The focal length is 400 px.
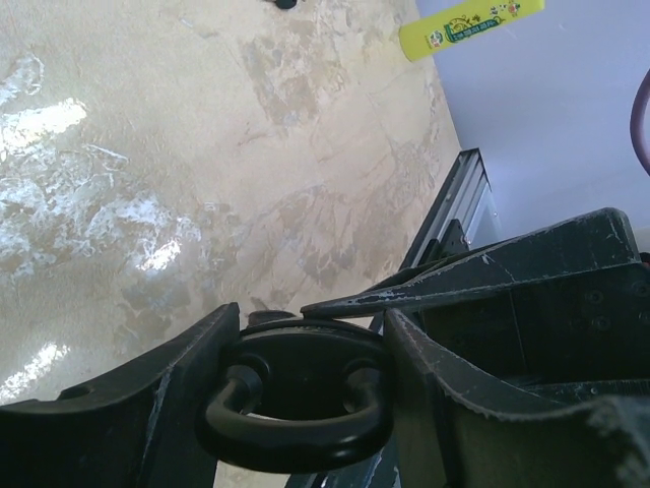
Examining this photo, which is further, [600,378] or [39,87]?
[39,87]

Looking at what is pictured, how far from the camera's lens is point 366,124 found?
449mm

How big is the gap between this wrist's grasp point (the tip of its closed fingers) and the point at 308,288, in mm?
211

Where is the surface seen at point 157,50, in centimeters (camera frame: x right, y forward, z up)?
(-11.4, 25.7, 12.9)

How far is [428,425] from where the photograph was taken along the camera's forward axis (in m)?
0.079

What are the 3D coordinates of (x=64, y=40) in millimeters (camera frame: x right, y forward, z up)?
(-146, 214, 113)

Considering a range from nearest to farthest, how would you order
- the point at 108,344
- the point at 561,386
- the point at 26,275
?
the point at 561,386, the point at 26,275, the point at 108,344

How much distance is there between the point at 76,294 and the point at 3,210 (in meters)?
0.053

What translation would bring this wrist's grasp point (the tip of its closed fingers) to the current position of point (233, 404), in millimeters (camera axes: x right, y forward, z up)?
(-16, -50, -15)

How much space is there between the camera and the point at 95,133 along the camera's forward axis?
0.224 metres

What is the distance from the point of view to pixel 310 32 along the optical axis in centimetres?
38.1

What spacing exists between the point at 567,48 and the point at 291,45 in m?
0.446

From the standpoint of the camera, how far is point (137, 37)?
247mm

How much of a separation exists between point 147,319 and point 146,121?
12.4cm

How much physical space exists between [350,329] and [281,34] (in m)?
0.317

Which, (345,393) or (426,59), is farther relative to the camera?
(426,59)

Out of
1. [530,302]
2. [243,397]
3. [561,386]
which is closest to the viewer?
[243,397]

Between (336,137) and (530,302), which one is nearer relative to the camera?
(530,302)

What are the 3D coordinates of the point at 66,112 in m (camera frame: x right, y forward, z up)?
(-0.144, 0.213, 0.073)

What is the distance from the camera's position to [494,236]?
78.9 cm

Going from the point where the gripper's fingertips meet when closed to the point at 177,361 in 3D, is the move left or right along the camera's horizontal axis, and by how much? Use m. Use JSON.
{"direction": "left", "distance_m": 0.027}

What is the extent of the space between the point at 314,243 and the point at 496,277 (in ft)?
0.757

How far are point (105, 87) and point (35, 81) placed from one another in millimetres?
35

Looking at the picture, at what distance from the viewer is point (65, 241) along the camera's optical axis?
0.209 meters

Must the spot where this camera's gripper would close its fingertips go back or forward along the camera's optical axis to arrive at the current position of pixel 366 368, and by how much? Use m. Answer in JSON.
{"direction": "back", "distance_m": 0.034}

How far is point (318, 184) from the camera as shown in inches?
14.90

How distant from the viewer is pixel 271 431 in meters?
0.079
